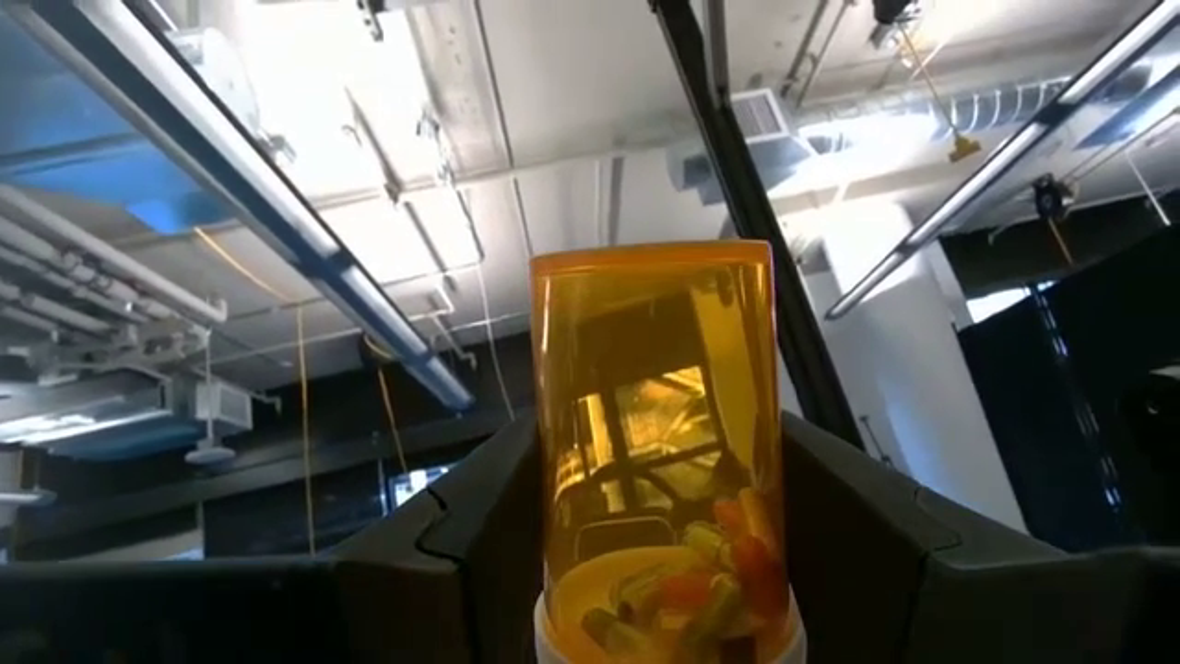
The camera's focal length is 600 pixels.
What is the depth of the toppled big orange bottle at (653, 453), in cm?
8.8
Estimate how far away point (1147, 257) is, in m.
2.375
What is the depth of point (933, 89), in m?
3.043
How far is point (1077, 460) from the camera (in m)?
2.728
